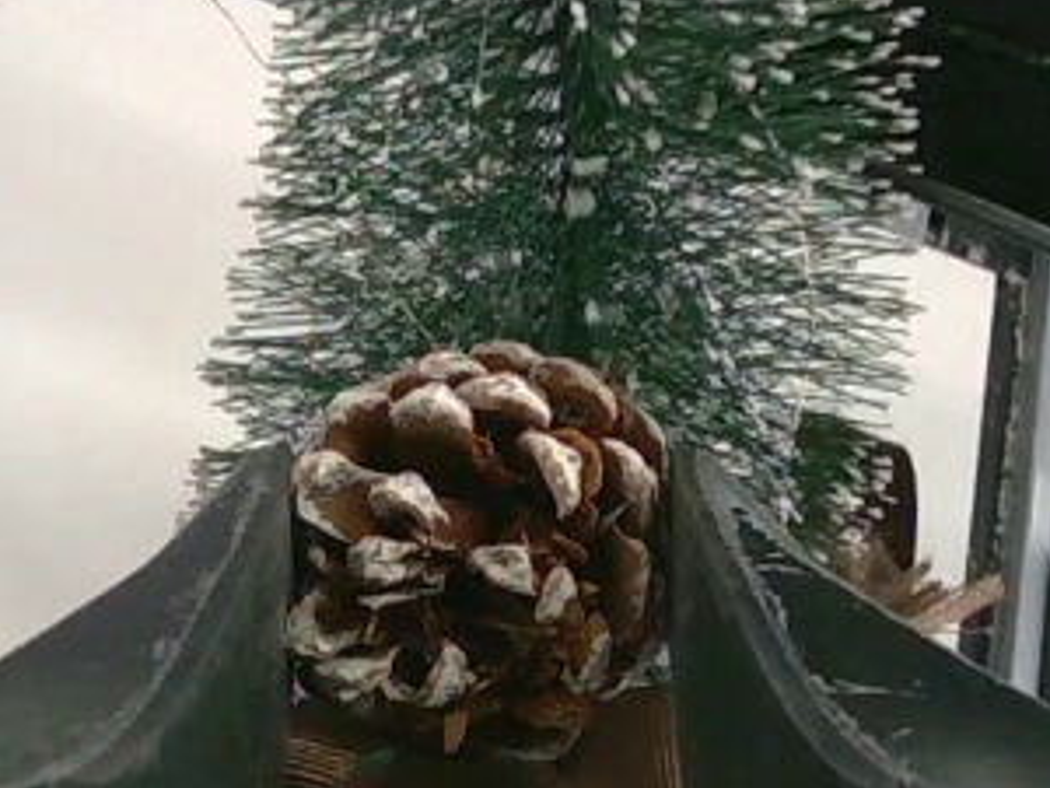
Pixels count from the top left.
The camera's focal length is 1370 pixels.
1. From what you can see, is the pinecone seen at x=481, y=492 too wide to fit between fingers opened to 2 cm?
1) Yes
2) No
1
2. camera frame: the location of the tree seen at x=596, y=68 relative to the pinecone seen at x=481, y=492, as left/right, up/down, forward/back distances?
1) right 1 cm, down 5 cm, forward 3 cm
2) right 1 cm, up 5 cm, forward 3 cm
2
